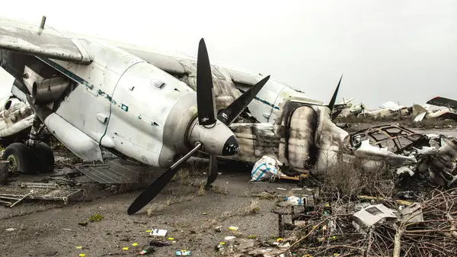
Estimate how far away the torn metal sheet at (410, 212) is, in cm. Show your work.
Edge pixels: (399, 212), (422, 212)
Actual span ≈ 31.0 cm
Span in the image = 422 − 399 = 23 px
Focal length ≈ 390 px
Distance from the camera = focal length × actual span ÷ span in the image = 390 × 31.0 ÷ 23 = 525.7 cm
